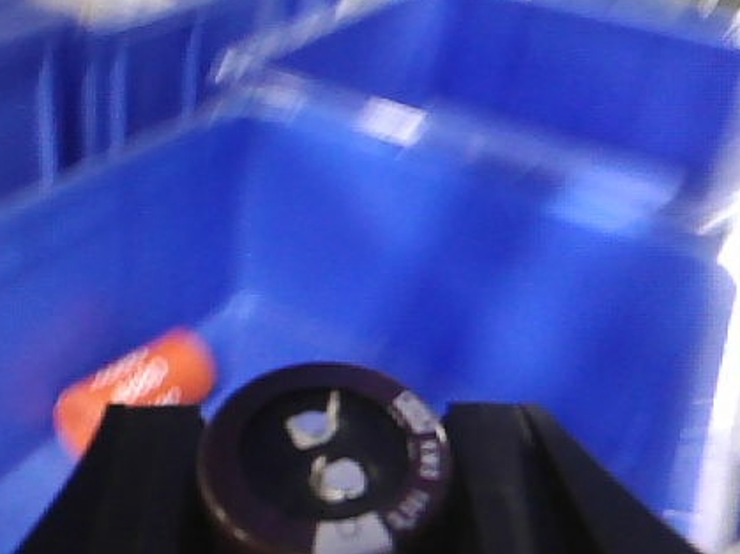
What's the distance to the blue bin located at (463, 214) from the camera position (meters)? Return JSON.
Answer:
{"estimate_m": 0.528}
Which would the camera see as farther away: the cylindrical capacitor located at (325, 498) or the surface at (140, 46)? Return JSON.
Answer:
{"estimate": "surface at (140, 46)"}
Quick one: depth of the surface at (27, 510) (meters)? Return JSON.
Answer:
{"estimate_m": 0.437}
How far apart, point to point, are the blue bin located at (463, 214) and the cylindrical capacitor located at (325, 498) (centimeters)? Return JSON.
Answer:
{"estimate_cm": 44.5}
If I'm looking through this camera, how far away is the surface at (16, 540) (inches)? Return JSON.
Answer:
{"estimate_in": 16.7}
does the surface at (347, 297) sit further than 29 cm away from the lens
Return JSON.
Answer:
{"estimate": true}
